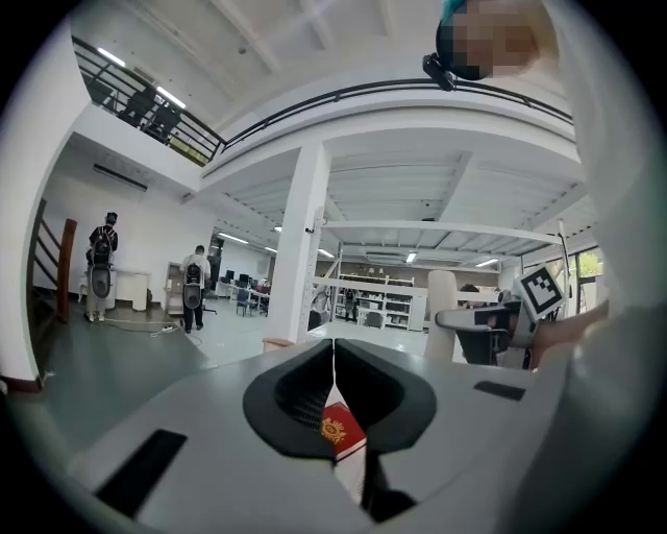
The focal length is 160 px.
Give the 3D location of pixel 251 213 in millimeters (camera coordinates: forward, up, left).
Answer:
(3541, 1254, 1988)

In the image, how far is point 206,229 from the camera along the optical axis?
138.57 inches

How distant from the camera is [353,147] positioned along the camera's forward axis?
4.120 feet

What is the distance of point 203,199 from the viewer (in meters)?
2.78

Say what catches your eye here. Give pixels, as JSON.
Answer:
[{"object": "red book", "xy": [339, 431]}]

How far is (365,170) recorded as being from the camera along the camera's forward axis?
6.177ft

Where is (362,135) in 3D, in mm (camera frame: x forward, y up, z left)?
(1101, 1093, -254)

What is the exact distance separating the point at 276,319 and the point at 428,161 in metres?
2.28

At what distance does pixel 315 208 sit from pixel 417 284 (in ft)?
13.33

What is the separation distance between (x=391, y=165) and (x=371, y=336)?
1940 mm

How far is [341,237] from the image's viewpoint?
1.47 meters

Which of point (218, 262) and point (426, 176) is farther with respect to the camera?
point (218, 262)

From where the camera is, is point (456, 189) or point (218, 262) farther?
point (218, 262)

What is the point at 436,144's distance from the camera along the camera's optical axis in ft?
3.33

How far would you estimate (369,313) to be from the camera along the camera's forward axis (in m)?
4.23

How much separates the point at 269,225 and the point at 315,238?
135.44 inches

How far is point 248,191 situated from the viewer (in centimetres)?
268.6

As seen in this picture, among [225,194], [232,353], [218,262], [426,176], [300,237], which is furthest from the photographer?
[218,262]
